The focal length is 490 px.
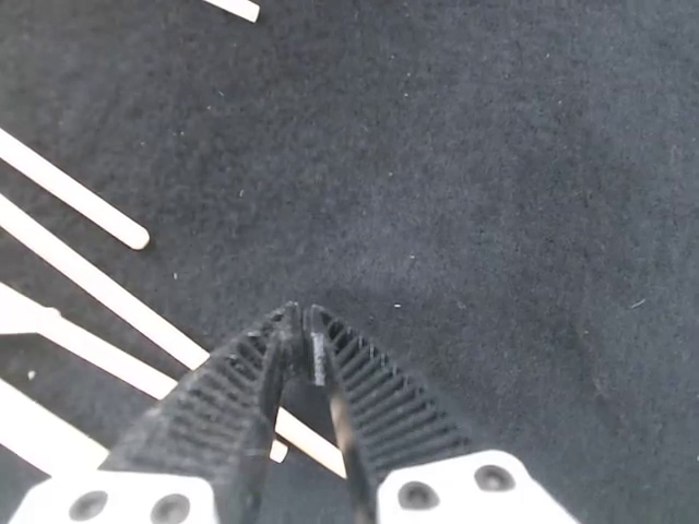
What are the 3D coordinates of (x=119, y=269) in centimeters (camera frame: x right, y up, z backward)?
(-7.0, -0.2, -14.1)

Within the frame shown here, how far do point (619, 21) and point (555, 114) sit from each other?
0.144ft

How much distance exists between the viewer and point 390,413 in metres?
0.095

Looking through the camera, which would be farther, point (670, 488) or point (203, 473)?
point (670, 488)

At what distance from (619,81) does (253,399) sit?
16.4cm

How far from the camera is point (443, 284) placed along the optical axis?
0.522 ft

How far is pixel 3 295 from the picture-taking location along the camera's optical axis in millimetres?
135

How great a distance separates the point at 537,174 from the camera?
168 millimetres

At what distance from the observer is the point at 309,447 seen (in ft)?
0.494

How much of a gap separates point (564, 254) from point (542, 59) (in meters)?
0.068

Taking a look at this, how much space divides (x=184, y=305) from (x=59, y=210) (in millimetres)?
43

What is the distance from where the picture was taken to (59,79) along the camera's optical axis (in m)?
0.142

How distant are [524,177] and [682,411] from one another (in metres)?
0.097

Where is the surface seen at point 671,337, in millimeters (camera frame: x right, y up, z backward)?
(107, -26, -173)

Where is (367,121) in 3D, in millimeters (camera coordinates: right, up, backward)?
(1, 45, -158)

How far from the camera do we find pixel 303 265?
0.497 feet

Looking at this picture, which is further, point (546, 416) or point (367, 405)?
point (546, 416)

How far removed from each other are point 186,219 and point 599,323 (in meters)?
0.139

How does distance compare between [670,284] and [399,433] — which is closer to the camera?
[399,433]

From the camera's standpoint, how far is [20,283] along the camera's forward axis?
13.6cm

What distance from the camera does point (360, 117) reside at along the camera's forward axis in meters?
0.158
